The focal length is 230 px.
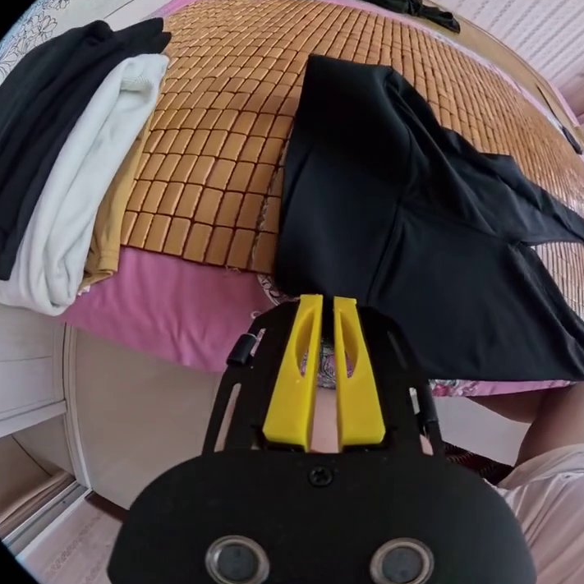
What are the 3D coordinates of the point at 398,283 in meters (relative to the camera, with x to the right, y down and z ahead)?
(0.111, -0.009, 0.223)

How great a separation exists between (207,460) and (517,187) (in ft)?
1.552

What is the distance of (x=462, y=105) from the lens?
284mm

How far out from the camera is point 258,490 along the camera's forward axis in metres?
0.043

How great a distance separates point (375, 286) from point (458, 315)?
10.8 cm

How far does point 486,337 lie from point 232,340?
296mm

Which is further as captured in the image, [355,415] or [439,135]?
[439,135]

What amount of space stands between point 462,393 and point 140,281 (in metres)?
0.418

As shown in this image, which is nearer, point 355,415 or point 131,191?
point 355,415

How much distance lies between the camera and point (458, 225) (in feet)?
0.741

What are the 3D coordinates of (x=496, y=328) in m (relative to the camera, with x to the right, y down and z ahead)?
(0.254, 0.047, 0.213)

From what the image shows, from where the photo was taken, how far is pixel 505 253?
0.223 meters

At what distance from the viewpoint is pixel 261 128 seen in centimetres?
24.1

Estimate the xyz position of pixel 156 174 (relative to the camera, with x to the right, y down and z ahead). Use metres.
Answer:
(-0.165, -0.136, 0.231)

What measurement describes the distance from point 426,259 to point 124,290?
1.096 ft

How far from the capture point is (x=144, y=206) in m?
0.224

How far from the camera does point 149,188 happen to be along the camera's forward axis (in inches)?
8.94

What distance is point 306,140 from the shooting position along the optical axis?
22.6cm

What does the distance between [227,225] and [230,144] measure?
105mm

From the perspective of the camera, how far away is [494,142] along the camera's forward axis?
0.279 metres

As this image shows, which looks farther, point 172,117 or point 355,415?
point 172,117
